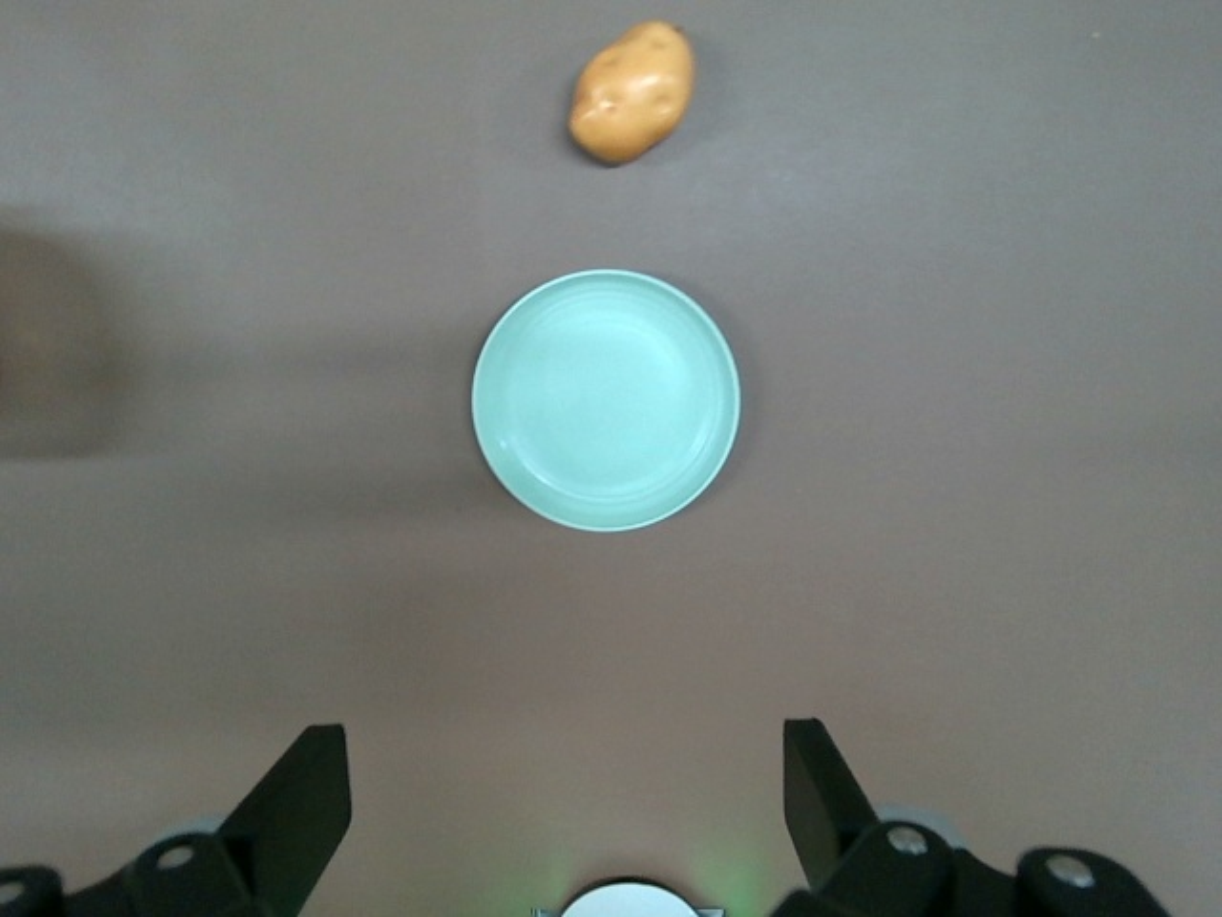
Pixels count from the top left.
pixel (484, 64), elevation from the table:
0 centimeters
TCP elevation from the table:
43 centimeters
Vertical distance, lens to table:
56 centimeters
